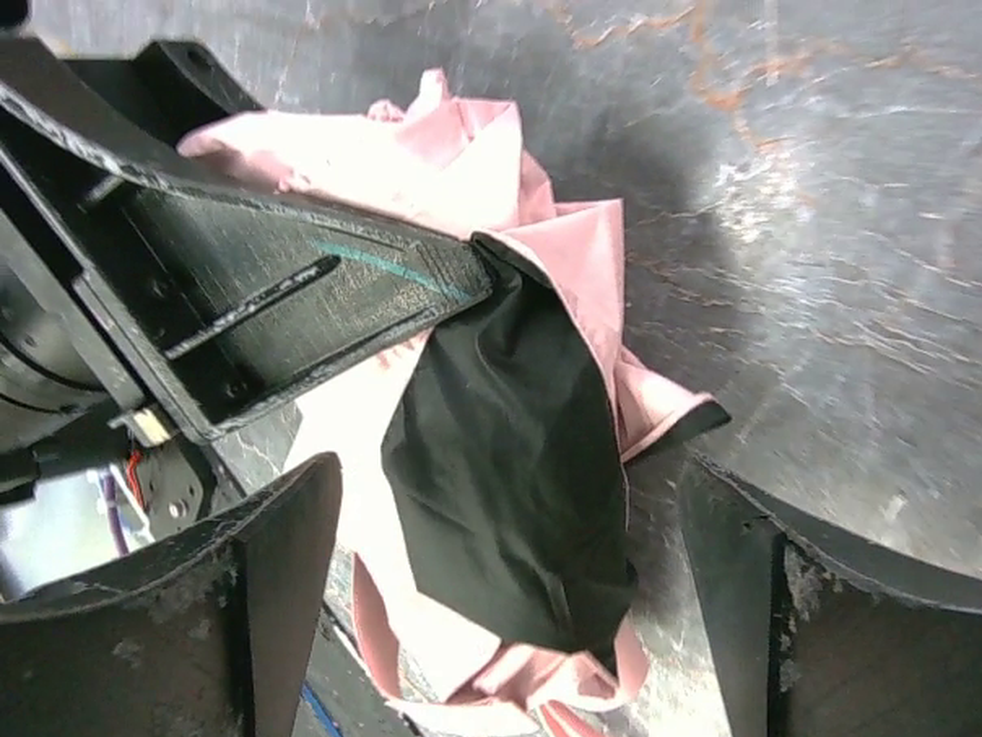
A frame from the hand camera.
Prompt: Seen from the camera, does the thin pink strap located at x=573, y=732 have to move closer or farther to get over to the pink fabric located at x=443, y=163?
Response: Closer.

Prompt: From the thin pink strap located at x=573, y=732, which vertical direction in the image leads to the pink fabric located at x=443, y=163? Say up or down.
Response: Up.

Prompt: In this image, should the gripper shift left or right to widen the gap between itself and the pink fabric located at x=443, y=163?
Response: Right.

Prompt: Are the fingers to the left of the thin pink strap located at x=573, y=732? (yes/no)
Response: Yes.

